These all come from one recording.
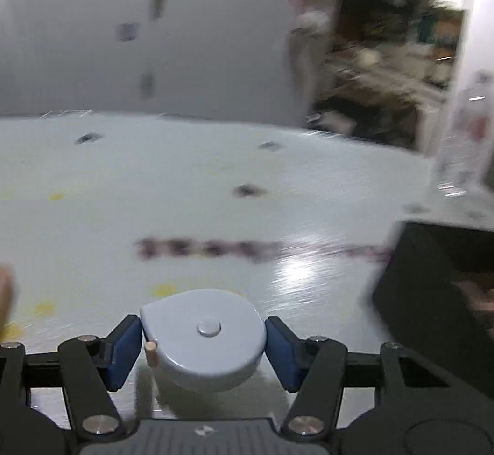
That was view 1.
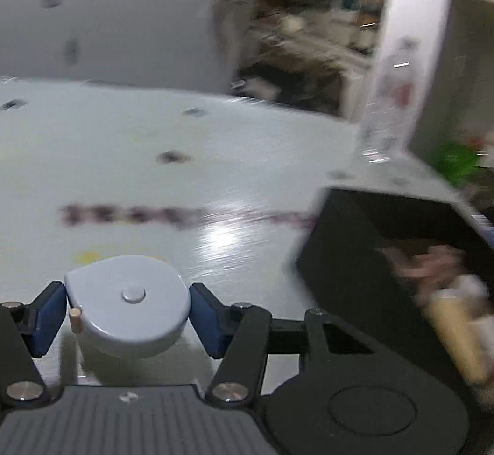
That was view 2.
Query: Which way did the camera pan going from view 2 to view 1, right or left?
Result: left
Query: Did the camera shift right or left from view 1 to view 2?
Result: right
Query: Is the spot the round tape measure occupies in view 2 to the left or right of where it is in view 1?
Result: left
